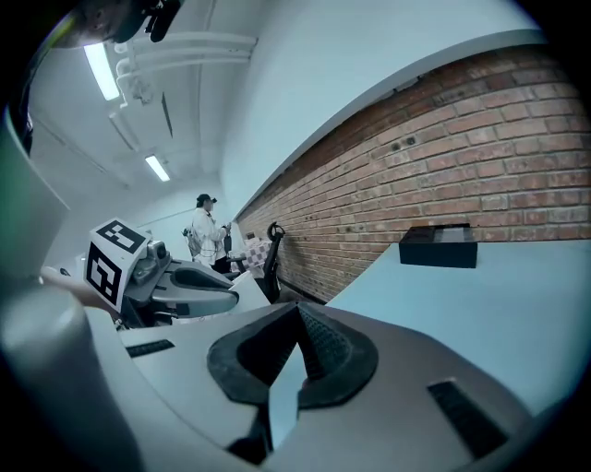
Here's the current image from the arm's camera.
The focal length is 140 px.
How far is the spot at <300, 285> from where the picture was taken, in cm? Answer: 172.6 cm
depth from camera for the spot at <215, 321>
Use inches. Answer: 2.5 in
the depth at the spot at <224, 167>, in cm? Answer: 282.5 cm
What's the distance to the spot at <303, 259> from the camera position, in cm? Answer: 144.9 cm
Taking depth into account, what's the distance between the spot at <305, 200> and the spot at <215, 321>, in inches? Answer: 43.9 in
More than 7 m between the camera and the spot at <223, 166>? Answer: no
